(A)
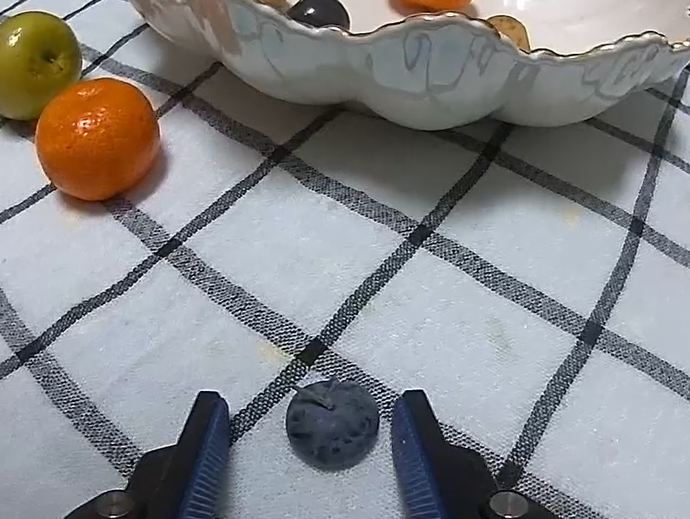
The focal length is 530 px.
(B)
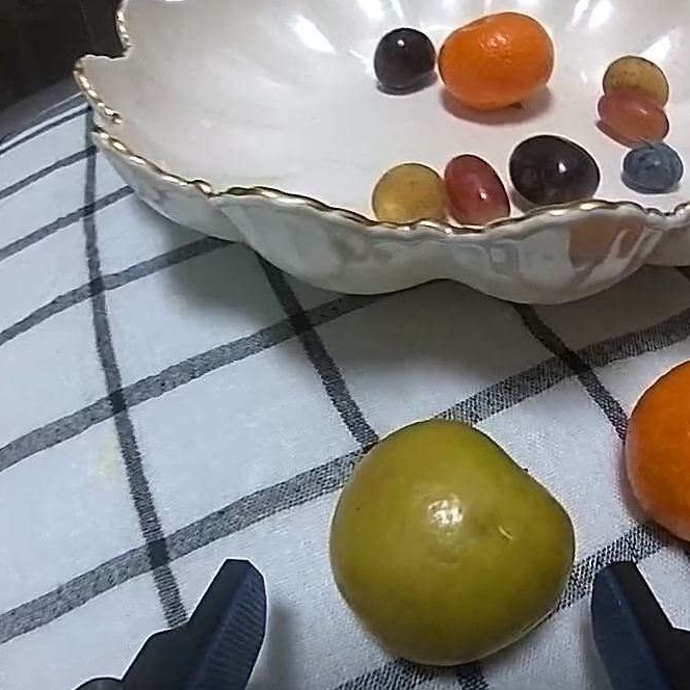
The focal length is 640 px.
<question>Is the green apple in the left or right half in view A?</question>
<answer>left</answer>
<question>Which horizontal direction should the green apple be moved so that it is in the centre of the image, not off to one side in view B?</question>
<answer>left</answer>
